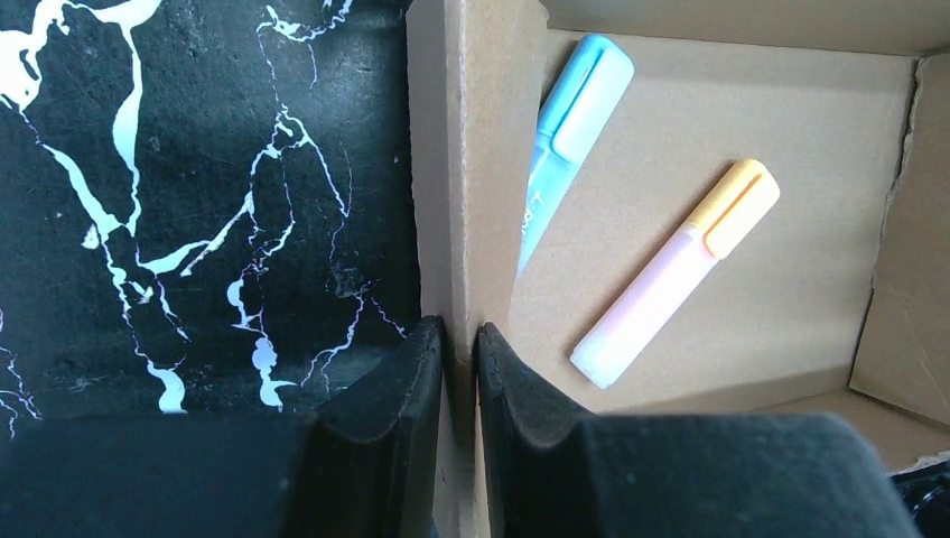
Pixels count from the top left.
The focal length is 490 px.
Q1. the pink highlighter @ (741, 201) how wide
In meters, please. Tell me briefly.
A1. The width across the pink highlighter @ (741, 201) works out to 0.02 m.

